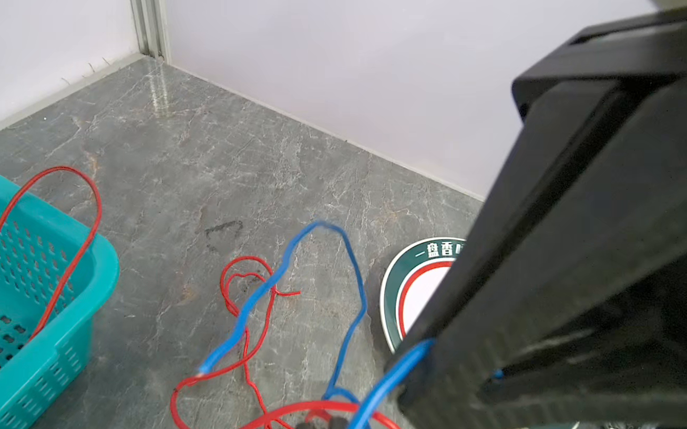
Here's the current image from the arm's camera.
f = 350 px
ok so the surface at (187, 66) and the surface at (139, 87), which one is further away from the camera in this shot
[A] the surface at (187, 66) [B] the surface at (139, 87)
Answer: [A]
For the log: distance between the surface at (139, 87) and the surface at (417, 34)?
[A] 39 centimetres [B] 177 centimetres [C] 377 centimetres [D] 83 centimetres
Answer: [A]
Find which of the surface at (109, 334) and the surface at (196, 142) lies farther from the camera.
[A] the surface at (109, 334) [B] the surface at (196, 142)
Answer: [B]
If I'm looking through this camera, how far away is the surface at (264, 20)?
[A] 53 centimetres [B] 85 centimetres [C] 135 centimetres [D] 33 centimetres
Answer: [A]
